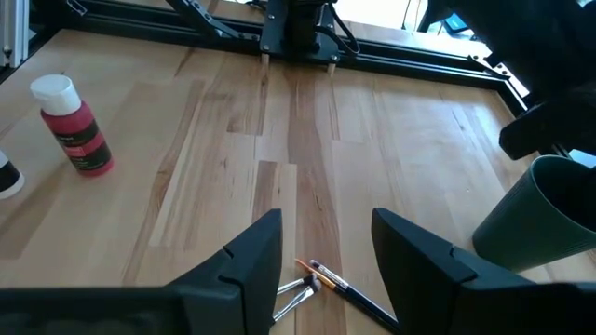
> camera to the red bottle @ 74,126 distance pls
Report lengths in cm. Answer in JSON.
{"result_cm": 25.2}
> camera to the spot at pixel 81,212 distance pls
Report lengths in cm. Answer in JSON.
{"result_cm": 27.3}
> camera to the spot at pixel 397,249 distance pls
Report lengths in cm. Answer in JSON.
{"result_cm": 8.3}
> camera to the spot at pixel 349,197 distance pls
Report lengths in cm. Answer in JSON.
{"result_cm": 33.4}
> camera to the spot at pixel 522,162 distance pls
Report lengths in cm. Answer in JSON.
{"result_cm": 42.2}
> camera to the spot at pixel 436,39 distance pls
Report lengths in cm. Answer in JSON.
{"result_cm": 60.6}
